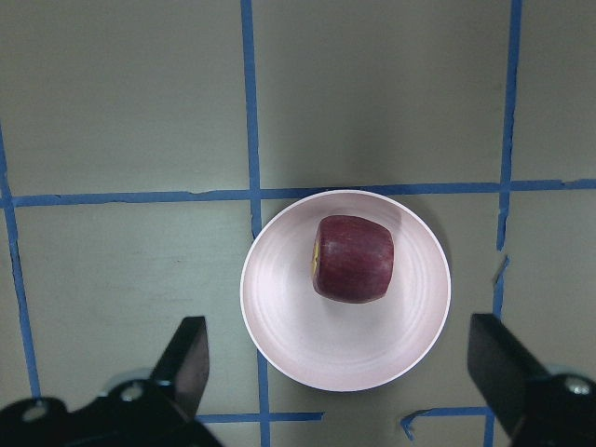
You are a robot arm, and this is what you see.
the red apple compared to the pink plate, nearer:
the red apple
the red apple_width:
6.5cm
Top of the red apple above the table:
8.0cm
